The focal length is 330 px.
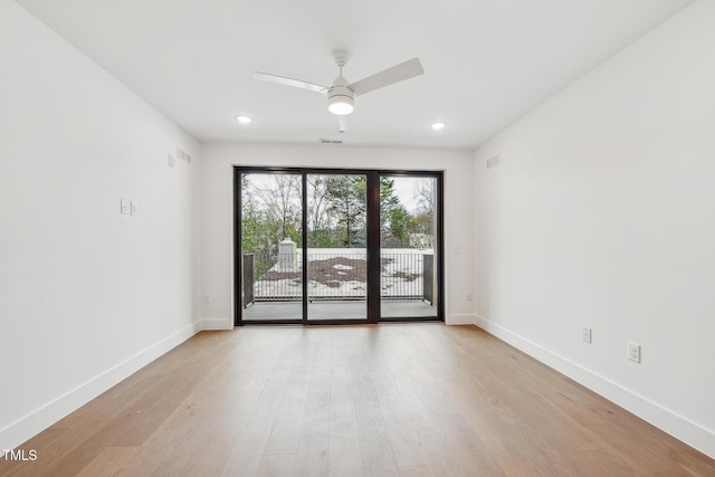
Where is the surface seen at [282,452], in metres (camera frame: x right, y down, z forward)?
(-0.40, 1.14, 1.74)

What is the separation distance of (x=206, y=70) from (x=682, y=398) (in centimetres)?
381

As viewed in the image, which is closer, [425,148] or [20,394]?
[20,394]

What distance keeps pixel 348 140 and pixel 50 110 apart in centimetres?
283

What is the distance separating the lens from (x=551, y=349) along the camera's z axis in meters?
3.00

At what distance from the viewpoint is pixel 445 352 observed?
3352mm

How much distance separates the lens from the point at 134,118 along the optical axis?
287 cm

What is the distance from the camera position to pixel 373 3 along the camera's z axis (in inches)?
70.9

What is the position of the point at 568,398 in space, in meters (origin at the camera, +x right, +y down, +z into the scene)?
(1.53, 1.16, 2.37)

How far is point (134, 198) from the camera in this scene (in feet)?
9.40

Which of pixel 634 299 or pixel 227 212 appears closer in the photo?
pixel 634 299

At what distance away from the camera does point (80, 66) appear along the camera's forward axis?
2.27m

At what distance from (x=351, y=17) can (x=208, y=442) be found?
2.57m

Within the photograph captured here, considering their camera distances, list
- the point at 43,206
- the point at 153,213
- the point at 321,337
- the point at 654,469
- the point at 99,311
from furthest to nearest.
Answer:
the point at 321,337
the point at 153,213
the point at 99,311
the point at 43,206
the point at 654,469

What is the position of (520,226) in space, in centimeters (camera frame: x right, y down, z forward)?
(174, -13, 350)

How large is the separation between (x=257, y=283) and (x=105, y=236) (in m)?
2.23

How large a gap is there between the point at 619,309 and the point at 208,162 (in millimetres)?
4533

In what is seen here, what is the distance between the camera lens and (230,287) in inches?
168

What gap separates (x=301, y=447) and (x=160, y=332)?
89.1 inches

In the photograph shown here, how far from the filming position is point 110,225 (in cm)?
256

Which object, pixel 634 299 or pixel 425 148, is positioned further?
pixel 425 148

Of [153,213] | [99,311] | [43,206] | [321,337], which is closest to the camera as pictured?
[43,206]

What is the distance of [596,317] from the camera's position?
2.50m
